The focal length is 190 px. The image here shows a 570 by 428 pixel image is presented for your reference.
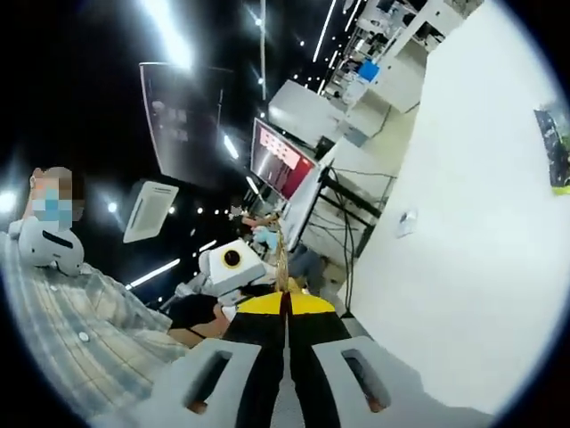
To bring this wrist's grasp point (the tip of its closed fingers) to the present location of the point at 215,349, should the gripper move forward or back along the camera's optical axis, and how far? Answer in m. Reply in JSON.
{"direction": "back", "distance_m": 0.072}

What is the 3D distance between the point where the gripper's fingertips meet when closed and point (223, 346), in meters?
0.08

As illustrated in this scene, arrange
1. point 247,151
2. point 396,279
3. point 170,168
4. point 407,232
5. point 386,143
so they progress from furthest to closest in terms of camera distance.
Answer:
1. point 247,151
2. point 386,143
3. point 170,168
4. point 407,232
5. point 396,279

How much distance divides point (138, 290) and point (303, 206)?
178.86 inches

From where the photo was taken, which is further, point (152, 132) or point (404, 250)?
point (152, 132)

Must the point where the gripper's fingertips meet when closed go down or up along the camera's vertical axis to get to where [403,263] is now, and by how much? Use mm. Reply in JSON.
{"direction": "down", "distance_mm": 38}

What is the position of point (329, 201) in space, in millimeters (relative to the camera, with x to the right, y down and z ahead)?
(370, -83, 1580)

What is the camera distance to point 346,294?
38.6cm

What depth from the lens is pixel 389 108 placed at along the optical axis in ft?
9.96

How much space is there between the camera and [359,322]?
29.1 centimetres

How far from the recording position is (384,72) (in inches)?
71.56

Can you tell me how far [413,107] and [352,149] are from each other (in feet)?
4.94

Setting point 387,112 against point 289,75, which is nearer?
point 387,112

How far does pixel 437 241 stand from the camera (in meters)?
0.22

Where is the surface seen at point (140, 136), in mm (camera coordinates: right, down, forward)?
(-1893, -956, 1755)

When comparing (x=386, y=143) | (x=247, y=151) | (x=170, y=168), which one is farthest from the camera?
(x=247, y=151)

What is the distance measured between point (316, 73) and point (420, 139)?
5.92 metres

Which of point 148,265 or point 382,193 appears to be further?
point 148,265

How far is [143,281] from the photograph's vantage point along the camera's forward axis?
10.128 ft

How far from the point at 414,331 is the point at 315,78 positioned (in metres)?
6.27

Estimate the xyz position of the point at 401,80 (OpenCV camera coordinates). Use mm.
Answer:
(1571, -1781, 1760)

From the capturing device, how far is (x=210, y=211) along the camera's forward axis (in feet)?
15.94

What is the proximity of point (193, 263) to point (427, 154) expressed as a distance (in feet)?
18.79

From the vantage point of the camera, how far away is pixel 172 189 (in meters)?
2.47

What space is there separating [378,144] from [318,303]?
3456mm

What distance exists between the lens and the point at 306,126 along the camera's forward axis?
14.428 ft

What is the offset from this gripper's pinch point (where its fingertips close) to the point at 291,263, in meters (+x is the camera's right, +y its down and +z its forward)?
(0.033, 0.394, 1.440)
